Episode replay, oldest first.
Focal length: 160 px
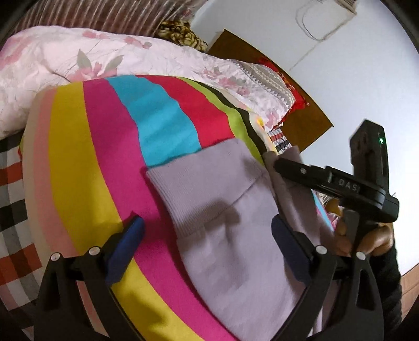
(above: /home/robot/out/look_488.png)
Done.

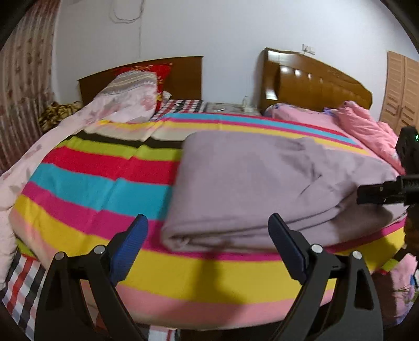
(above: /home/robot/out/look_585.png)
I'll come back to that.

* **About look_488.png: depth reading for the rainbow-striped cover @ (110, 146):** 116mm.
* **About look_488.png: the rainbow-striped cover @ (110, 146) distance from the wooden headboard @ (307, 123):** 1540mm.
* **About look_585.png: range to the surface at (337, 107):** 1303mm.
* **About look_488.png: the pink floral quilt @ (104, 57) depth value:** 257mm.
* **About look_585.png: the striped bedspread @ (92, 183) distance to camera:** 225mm.
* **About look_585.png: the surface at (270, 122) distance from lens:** 510mm.
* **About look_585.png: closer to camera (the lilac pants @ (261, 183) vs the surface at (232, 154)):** The lilac pants @ (261, 183).
